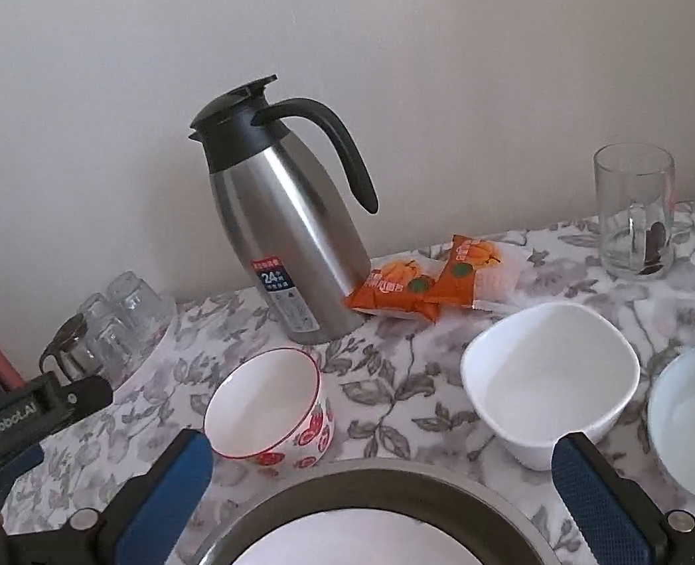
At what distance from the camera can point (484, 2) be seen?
0.353m

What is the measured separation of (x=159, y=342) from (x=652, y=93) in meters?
0.774

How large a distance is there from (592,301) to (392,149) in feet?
0.952

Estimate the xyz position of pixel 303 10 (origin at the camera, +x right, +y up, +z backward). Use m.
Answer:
(-0.058, 0.320, -0.400)

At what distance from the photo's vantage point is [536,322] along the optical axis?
27.2 centimetres

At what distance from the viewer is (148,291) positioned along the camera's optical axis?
0.609m

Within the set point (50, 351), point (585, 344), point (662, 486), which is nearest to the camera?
point (662, 486)

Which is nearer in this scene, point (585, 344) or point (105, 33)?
point (585, 344)

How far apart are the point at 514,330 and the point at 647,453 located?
134mm

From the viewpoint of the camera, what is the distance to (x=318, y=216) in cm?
38.8

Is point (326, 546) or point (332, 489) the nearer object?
point (326, 546)

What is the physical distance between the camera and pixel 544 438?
9.70 inches

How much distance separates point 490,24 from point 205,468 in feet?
1.548

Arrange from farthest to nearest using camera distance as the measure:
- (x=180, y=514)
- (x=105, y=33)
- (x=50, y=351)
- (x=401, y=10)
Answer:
(x=50, y=351) → (x=105, y=33) → (x=401, y=10) → (x=180, y=514)

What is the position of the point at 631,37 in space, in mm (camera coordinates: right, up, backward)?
(314, 292, -319)

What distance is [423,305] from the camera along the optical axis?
1.257 feet

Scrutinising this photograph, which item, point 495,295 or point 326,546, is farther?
point 495,295

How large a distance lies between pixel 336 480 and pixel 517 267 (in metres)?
0.261

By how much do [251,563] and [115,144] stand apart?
2.004ft

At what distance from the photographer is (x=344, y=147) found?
13.47 inches

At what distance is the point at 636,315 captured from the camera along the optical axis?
0.941 feet

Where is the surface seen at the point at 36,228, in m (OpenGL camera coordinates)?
(-0.679, 0.132, -0.695)

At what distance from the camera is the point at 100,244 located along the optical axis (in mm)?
676
